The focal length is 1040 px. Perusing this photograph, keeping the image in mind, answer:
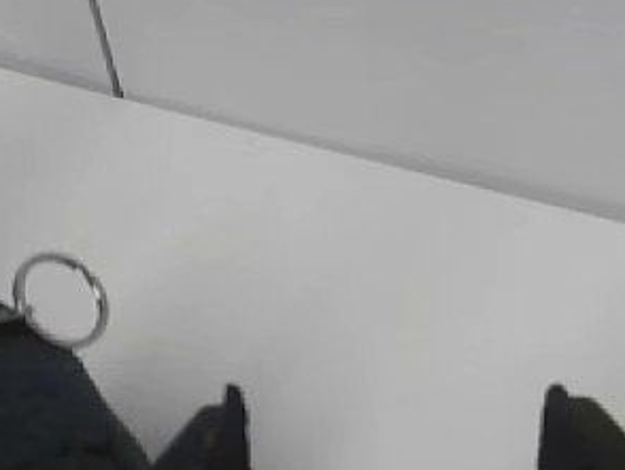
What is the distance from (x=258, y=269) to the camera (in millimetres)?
508

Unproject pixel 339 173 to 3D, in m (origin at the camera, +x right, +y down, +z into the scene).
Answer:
(0.014, -0.032, 0.549)

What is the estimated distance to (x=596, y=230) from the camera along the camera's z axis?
0.498 m

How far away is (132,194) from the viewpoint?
55.6 centimetres

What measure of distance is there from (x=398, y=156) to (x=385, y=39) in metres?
0.076

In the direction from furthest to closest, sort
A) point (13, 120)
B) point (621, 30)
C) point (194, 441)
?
point (13, 120), point (621, 30), point (194, 441)

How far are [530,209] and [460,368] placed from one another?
0.105 m

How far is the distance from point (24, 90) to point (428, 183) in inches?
9.93

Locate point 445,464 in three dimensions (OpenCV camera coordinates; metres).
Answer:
(0.054, 0.093, 0.419)

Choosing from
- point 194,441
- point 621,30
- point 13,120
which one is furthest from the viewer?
point 13,120

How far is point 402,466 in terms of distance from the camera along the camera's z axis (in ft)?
1.382

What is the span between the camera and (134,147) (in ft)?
1.915

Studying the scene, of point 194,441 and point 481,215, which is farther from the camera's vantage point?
point 481,215

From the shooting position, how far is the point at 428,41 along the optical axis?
1.574 feet

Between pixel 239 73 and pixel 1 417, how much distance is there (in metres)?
0.326

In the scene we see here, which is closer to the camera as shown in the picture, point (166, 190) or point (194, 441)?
point (194, 441)

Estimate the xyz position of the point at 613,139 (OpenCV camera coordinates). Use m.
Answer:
(0.138, -0.044, 0.471)

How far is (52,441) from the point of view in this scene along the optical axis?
10.45 inches

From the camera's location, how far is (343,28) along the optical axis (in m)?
0.499

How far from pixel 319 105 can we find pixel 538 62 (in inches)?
5.14

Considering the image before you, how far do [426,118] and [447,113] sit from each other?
0.52 inches

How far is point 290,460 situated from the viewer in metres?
0.431

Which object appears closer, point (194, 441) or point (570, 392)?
point (194, 441)
